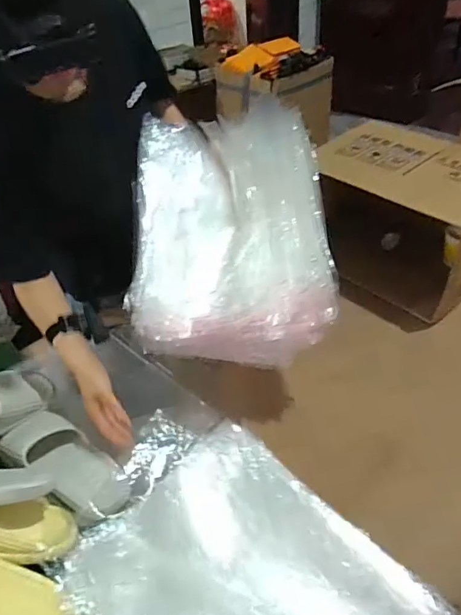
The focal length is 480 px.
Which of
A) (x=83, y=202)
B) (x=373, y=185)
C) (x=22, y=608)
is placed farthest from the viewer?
(x=373, y=185)

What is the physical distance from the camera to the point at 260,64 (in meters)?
1.869

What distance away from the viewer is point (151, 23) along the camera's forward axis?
223.6 centimetres

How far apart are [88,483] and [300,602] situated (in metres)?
0.356

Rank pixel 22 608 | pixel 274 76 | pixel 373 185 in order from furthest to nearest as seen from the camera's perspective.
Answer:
pixel 274 76
pixel 373 185
pixel 22 608

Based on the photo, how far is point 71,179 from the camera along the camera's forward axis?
2.783ft

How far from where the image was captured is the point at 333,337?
3.522 ft

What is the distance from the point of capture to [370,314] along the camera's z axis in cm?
102.8

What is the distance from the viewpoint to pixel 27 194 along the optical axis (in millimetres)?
799

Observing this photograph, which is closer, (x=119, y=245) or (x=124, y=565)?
(x=124, y=565)

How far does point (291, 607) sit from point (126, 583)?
0.209 meters

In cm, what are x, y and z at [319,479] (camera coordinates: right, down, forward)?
(19.5, 38.0, 106.2)

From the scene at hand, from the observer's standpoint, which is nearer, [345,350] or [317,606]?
[317,606]

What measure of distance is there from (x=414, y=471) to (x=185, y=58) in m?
1.928

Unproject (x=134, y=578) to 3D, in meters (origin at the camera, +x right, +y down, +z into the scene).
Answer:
(-0.123, 0.348, 0.618)

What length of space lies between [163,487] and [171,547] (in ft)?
0.293

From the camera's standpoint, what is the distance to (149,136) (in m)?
0.829

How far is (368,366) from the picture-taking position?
103.3 centimetres

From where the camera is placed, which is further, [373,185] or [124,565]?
[373,185]

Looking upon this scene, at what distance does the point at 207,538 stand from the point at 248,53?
181.1cm

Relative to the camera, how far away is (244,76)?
6.265ft

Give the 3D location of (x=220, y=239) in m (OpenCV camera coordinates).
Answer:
(-0.017, -0.118, 0.835)

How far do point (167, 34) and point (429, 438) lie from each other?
2.175m
